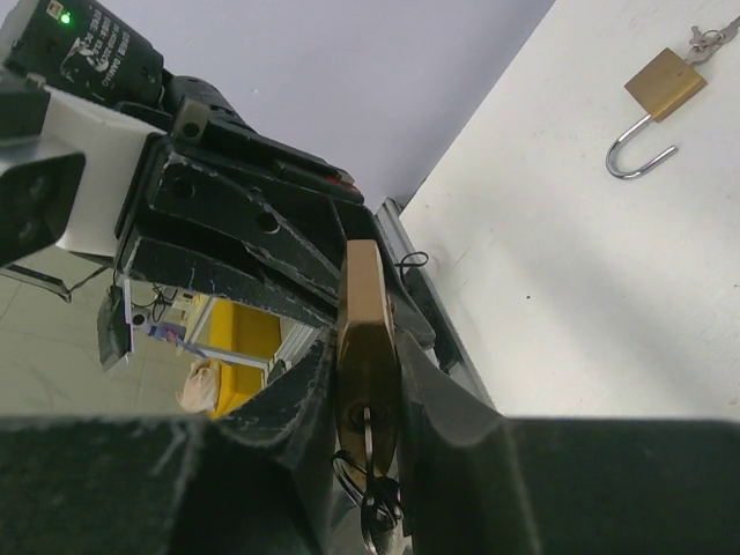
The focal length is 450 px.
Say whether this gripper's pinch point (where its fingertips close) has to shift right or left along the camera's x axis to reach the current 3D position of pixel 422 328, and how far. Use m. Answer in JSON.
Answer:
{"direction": "right", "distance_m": 0.023}

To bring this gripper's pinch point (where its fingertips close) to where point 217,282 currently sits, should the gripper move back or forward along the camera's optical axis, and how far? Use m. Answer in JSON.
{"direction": "forward", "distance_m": 0.034}

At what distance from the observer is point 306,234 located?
20.0cm

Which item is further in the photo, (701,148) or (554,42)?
(554,42)

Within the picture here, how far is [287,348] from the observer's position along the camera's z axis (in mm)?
1070

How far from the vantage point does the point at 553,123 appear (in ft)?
1.907

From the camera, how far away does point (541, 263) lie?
0.527 meters

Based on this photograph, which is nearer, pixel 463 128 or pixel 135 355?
pixel 463 128

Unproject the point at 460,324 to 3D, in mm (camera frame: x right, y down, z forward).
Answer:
(120, 59, 609)

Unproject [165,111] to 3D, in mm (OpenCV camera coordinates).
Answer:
(-107, -88, 231)

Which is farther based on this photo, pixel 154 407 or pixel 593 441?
pixel 154 407

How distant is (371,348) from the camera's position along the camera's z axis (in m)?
0.101

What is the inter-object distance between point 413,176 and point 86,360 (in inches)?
103.35

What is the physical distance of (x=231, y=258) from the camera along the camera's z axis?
0.182 metres

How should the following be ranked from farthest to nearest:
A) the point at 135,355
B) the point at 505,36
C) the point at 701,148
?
the point at 135,355
the point at 505,36
the point at 701,148

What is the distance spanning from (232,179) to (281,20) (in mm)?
604

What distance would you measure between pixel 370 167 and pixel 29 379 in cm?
254.2

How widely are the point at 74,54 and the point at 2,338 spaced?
3041 mm

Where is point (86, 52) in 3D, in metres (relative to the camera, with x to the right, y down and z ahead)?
(-0.124, -0.099, 0.193)

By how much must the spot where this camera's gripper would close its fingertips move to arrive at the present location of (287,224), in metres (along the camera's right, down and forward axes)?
(-0.031, -0.039, 0.024)

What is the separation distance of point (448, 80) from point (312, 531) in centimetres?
81.8

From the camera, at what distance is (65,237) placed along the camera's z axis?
0.174m

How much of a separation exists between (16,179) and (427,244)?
2.062ft

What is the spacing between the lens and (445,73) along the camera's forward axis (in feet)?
2.521

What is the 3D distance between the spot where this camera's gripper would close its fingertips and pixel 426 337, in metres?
0.046

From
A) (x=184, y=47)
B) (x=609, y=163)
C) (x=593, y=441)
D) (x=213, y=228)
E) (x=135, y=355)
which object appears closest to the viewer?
(x=593, y=441)

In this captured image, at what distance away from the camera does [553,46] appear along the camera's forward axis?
0.628 metres
